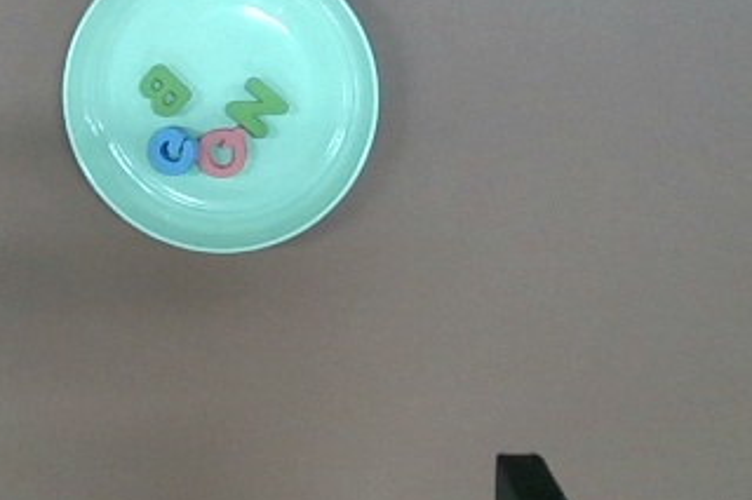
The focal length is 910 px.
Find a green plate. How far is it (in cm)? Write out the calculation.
Position in the image: (222, 97)
Edge pixels: (64, 96), (377, 96)
Apparent size = 377 - 64 = 313 px
True size ≈ 19.7 cm
Distance = focal length * true size / apparent size = 910 * 19.7 / 313 = 57.3 cm
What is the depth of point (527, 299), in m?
0.61
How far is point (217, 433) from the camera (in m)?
0.63
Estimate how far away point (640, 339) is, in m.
0.61
